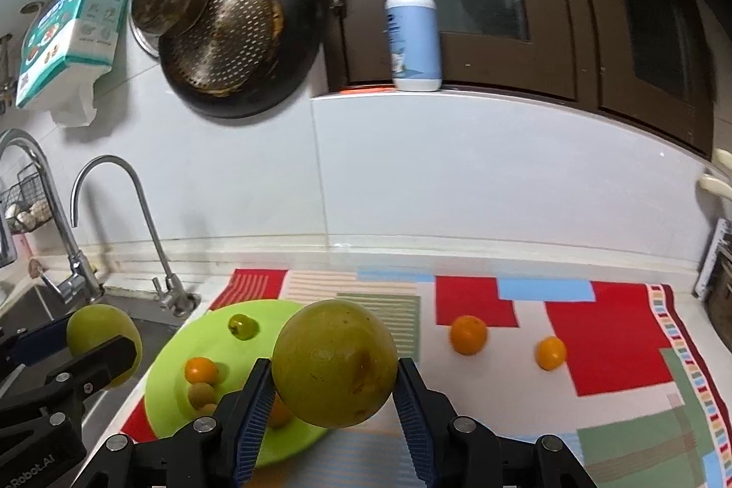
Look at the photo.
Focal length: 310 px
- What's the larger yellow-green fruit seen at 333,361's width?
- The physical width of the larger yellow-green fruit seen at 333,361 comes out to 1.7 inches.
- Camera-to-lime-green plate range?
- Along the camera's viewing axis, the lime-green plate is 13.4 inches out.
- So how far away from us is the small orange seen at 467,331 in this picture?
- From the lens, the small orange seen at 467,331 is about 11.3 inches away.
